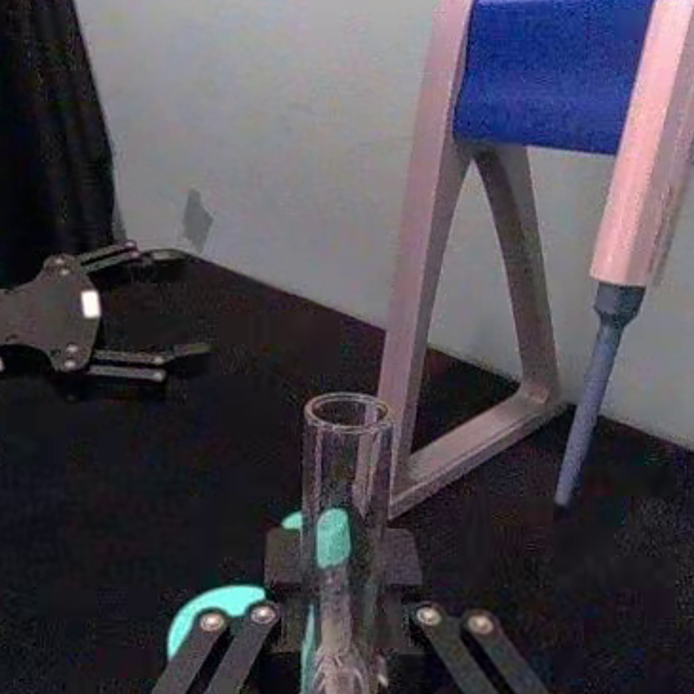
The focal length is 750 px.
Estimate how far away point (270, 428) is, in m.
0.518
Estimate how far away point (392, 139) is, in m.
0.579
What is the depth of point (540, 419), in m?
0.486
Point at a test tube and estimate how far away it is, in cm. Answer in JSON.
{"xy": [341, 626], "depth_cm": 14.0}
